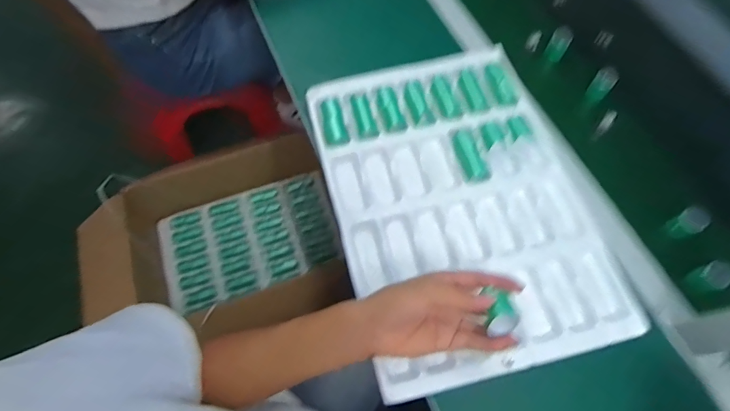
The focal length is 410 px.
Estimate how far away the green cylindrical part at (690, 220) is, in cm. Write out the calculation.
Opposite edges: (669, 236), (705, 210)
True span ~ 5.8 cm
Span in pixels = sqrt((705 - 669)**2 + (236 - 210)**2) = 44 px
Depth = focal length * true span / span in pixels = 410 * 5.8 / 44 = 54.0 cm
